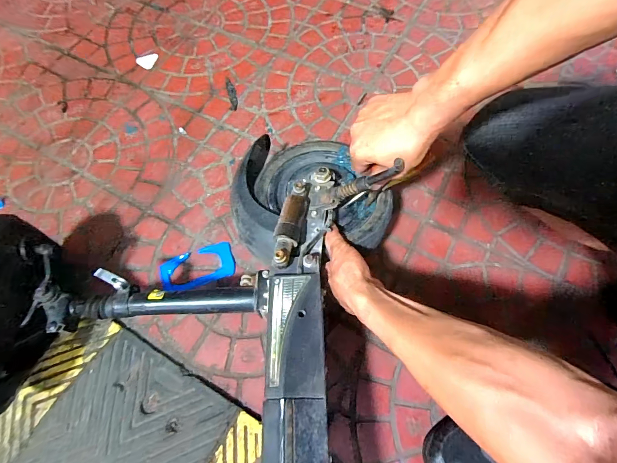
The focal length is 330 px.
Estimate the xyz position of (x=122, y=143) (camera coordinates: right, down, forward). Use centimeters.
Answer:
(-41.8, -19.7, 75.0)

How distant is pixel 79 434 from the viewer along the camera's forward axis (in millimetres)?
499

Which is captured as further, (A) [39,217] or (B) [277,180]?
(A) [39,217]

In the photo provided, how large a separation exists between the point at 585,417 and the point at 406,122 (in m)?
0.30

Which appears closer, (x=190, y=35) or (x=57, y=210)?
(x=57, y=210)

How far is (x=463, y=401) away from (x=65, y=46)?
3.810 feet

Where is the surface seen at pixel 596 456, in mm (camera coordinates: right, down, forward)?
(181, 142, 211)

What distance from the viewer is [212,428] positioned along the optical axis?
51.0cm

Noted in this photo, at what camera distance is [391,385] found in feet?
1.78

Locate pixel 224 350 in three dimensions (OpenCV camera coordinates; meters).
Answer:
(-0.144, 0.204, 0.572)

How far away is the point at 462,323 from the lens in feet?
1.07

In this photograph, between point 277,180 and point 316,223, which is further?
point 277,180

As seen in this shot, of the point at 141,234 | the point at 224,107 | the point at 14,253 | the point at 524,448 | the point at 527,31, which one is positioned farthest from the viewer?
the point at 224,107

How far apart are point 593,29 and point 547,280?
1.522ft

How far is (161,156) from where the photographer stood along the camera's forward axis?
74.1 cm

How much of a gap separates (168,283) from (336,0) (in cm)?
85.0

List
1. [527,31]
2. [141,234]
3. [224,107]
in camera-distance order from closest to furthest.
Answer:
[527,31] → [141,234] → [224,107]

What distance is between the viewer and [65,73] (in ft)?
2.77

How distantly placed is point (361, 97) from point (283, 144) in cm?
21.4

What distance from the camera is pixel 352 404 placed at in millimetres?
534

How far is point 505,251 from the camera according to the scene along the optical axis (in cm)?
62.2

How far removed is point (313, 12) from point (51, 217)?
0.80 meters

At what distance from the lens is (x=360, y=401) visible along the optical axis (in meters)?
0.54
